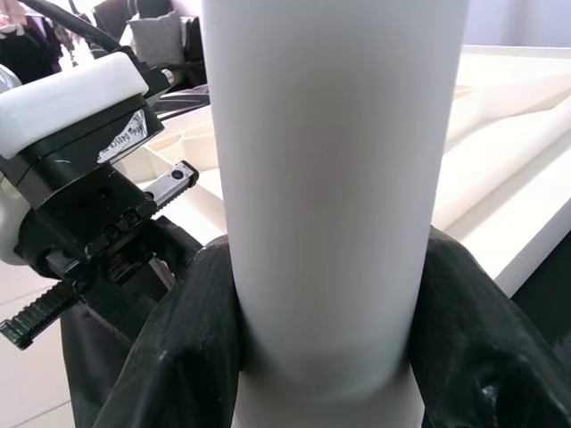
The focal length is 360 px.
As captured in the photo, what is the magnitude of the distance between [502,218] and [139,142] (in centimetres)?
20.2

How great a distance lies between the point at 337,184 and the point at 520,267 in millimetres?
162

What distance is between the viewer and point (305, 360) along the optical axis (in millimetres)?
62

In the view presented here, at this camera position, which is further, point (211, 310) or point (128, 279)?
point (128, 279)

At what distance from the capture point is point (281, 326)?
0.060 meters

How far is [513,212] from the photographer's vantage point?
21.3 cm

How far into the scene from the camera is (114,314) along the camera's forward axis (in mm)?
141

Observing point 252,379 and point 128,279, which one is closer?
point 252,379

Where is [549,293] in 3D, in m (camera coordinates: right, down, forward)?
(0.125, 0.042, 0.167)

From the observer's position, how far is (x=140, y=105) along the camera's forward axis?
121 millimetres

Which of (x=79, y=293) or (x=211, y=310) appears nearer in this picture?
(x=211, y=310)

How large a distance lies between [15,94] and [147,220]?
76mm

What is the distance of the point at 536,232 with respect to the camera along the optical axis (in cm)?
18.0

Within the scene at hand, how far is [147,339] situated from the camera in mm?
57

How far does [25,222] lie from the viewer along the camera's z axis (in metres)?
0.139

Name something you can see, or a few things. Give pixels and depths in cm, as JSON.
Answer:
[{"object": "tube", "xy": [335, 177], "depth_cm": 5.1}]

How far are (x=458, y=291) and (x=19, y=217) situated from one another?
0.152 metres

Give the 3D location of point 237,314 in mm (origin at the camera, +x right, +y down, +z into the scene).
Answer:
(-9, 20, 66)
